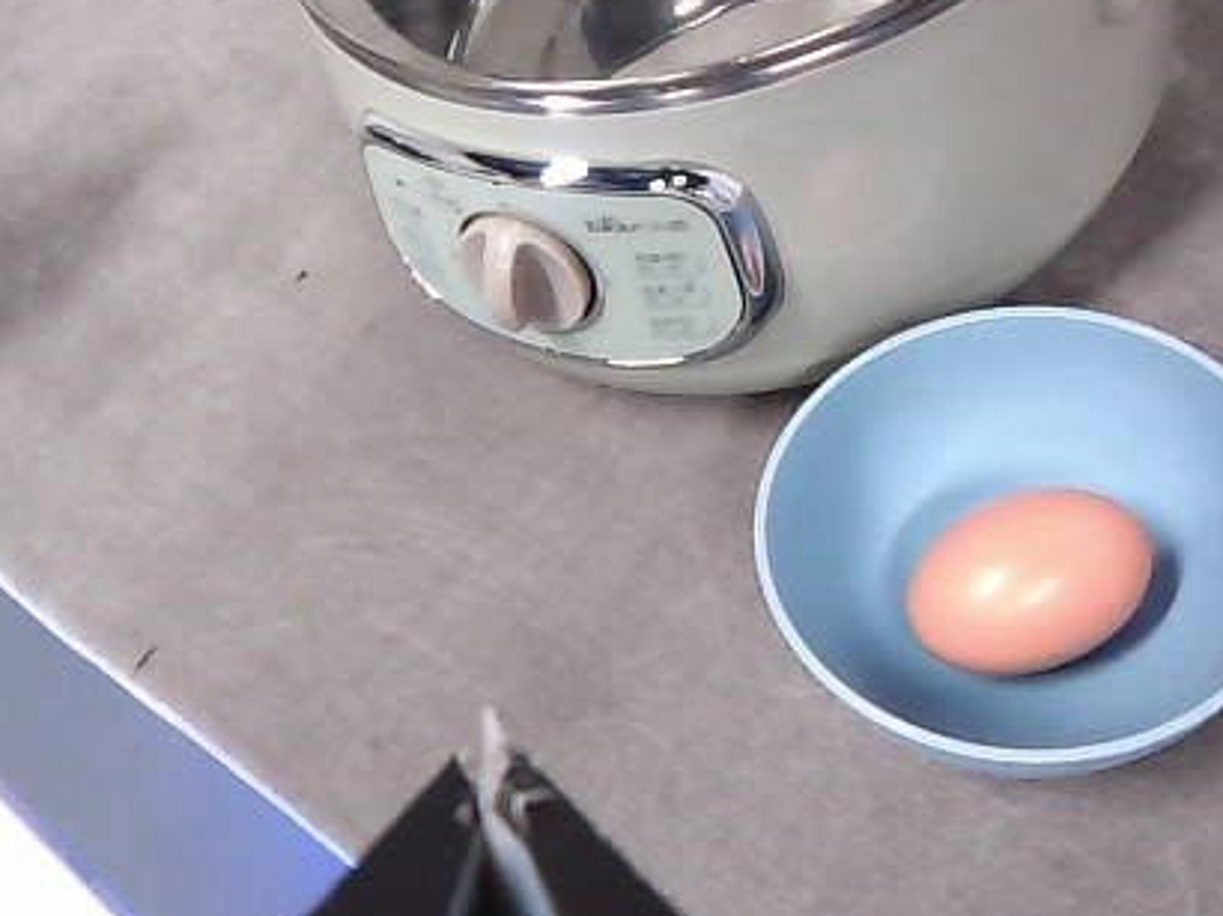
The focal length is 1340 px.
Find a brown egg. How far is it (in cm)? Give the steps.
Pixel: (1033, 580)
Edges: (998, 500), (1063, 663)
Apparent size = sqrt((1063 - 998)^2 + (663 - 500)^2) = 175 px
Actual size ≈ 4.3 cm
Depth = focal length * actual size / apparent size = 1340 * 4.3 / 175 = 32.9 cm
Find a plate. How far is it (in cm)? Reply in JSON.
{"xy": [827, 517], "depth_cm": 35.5}
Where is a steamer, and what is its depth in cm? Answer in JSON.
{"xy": [768, 147], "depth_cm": 30.4}
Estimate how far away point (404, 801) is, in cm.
38.7
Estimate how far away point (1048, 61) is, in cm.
31.2
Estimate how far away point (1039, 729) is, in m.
0.326
